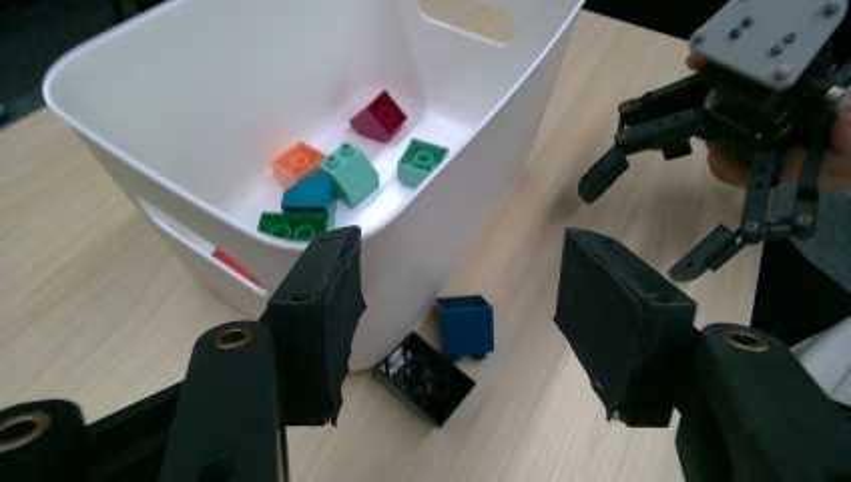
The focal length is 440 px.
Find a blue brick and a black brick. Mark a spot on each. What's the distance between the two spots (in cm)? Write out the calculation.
Blue brick: pixel (466, 326), depth ≈ 26.1 cm
Black brick: pixel (424, 378), depth ≈ 24.5 cm
Difference in the image plane ≈ 3.6 cm
Depth difference = 26.1 − 24.5 = 1.6 cm
Distance = √(difference in the image plane² + depth difference²) = √(3.6² + 1.6²) = 3.9 cm
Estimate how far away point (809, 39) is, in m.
0.200
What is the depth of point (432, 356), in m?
0.252
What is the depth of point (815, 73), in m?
0.216
